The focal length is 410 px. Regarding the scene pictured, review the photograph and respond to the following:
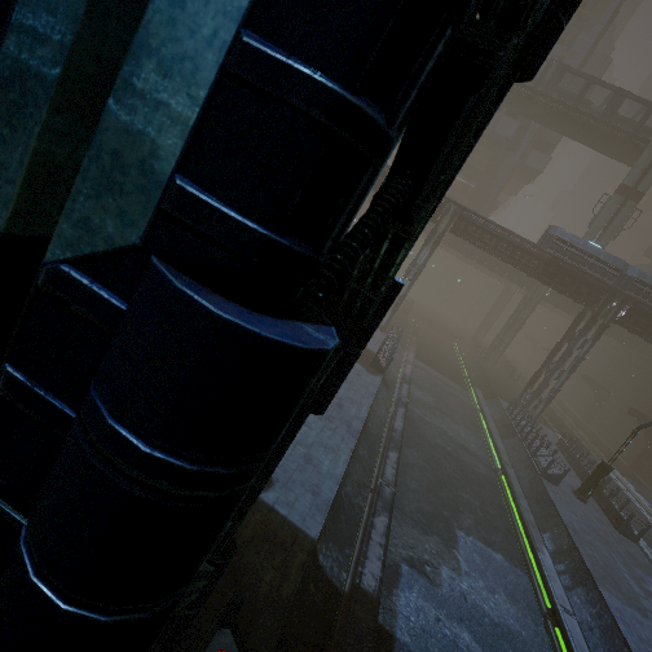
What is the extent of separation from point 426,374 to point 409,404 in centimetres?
992

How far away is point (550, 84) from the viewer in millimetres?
40679

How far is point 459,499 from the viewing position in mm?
18863

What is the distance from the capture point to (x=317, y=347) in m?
0.74

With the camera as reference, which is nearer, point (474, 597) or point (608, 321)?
point (474, 597)

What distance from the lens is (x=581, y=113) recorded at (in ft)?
133

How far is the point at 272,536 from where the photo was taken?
9677 millimetres

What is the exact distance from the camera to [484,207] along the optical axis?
180 ft

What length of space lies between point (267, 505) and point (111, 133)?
10877mm

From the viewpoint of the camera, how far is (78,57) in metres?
0.70

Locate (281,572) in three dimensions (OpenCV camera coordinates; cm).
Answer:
(-96, 509, 897)

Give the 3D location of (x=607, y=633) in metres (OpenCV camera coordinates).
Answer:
(9.06, 9.88, 14.56)

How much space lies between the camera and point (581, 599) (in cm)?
1602

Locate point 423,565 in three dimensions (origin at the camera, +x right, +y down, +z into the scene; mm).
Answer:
(2993, 7397, 13571)

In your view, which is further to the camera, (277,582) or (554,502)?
(554,502)

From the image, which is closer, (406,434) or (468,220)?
(406,434)

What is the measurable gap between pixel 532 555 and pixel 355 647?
11696mm

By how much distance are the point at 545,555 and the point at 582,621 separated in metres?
2.17

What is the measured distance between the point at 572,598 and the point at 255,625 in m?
13.9

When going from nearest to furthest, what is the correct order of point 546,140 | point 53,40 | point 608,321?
point 53,40, point 608,321, point 546,140

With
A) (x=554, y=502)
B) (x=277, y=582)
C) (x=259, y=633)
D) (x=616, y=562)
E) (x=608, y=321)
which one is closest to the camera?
(x=259, y=633)

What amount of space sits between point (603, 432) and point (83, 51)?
191 feet

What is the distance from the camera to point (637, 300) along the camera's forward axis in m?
30.6
